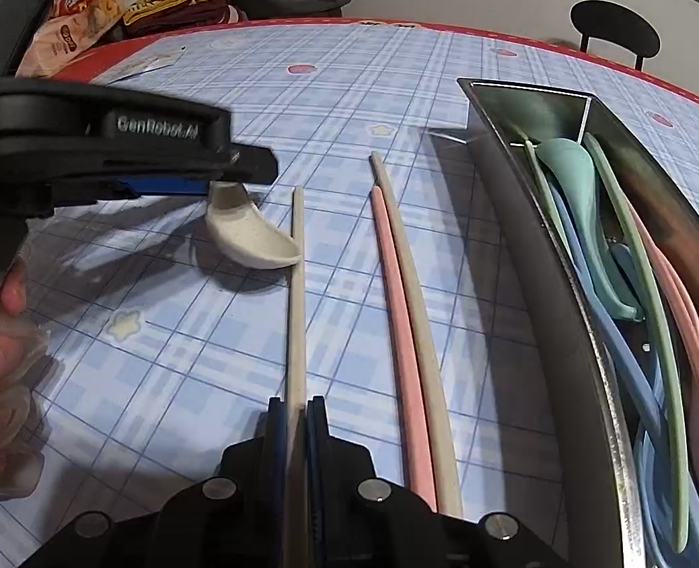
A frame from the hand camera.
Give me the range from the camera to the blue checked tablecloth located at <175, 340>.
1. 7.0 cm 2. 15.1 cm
2
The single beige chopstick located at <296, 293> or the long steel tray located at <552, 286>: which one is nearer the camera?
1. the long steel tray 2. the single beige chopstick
1
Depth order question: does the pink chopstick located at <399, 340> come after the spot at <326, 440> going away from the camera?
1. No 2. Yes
2
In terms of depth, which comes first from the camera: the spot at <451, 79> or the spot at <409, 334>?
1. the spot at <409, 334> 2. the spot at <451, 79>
1
